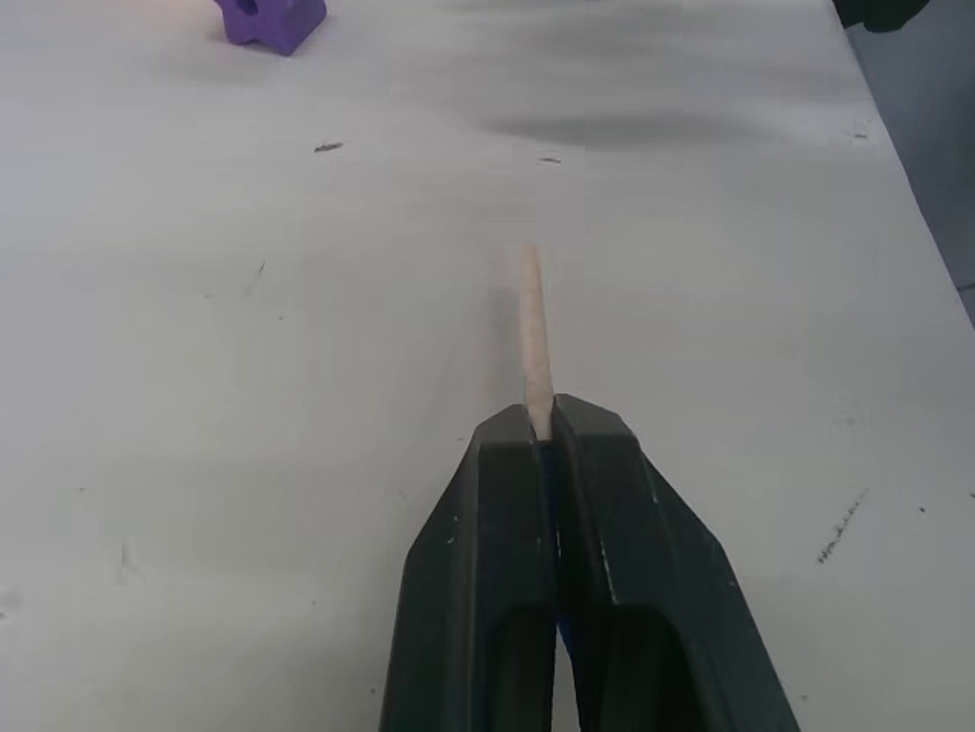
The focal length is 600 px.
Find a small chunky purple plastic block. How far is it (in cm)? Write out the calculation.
Pixel: (279, 23)
Edge pixels: (226, 28), (314, 28)
Size in the image = 314 − 226 = 88 px
Real size ≈ 2.8 cm
Distance = focal length × real size / size in the image = 600 × 2.8 / 88 = 19.1 cm
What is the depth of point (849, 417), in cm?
12.9
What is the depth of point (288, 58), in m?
0.21
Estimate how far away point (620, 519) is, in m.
0.06
